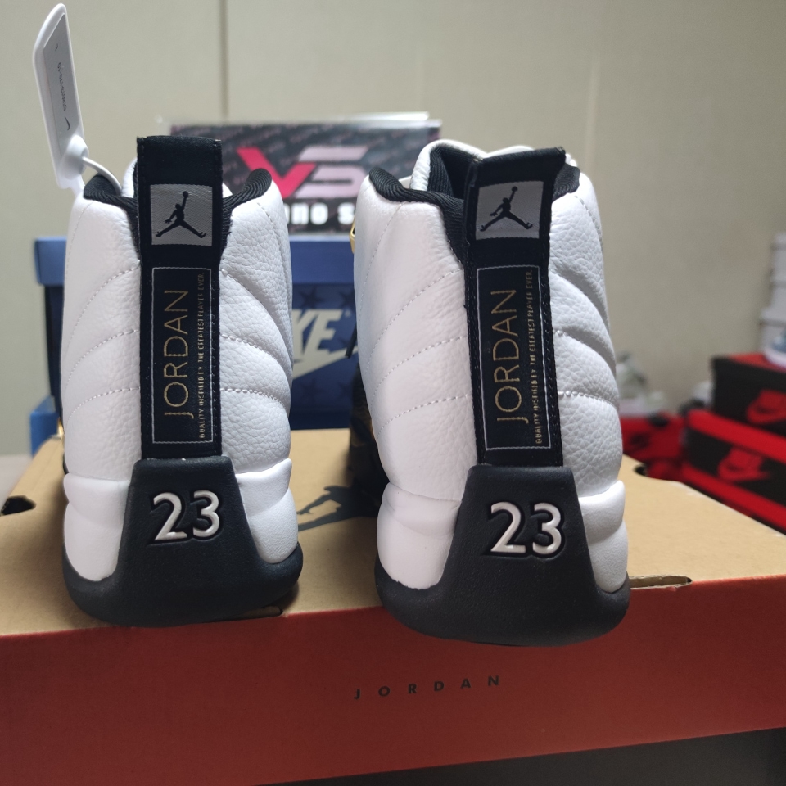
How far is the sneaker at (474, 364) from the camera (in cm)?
35.7
